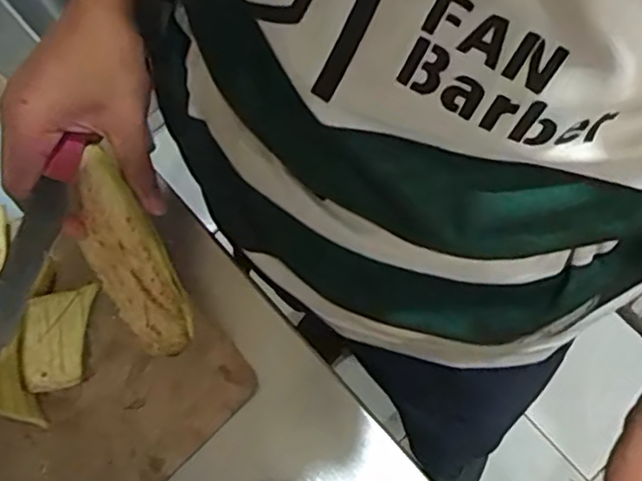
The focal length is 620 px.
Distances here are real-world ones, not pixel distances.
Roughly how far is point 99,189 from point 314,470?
24.1 cm

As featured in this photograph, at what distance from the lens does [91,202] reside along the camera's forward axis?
1.354 ft

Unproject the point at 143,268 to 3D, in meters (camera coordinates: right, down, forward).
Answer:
(-0.114, 0.018, 0.397)

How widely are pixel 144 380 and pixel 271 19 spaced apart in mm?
308

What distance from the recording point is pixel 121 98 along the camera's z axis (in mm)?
395

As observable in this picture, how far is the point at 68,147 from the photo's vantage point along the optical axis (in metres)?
0.404

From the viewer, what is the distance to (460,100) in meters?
0.223

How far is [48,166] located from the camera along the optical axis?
15.46 inches

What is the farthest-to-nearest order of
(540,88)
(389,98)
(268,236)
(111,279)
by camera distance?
1. (268,236)
2. (111,279)
3. (389,98)
4. (540,88)

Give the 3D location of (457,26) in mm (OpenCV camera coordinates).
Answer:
(46, -72, 209)

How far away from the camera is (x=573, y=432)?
3.991 ft

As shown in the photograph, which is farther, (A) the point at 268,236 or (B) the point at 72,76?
(A) the point at 268,236

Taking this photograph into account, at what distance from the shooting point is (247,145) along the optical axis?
326 millimetres

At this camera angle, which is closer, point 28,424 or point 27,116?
point 27,116

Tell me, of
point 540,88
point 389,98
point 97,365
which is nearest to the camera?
point 540,88

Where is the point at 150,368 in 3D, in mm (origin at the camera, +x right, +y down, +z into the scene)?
(-125, 94, 456)

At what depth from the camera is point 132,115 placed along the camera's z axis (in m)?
0.404

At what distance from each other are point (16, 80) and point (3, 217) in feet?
0.436

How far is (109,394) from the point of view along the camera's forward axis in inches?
17.79

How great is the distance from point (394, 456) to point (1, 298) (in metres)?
0.277

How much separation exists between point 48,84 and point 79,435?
0.806 feet

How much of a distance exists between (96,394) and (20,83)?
0.729ft

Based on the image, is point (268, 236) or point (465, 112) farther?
point (268, 236)
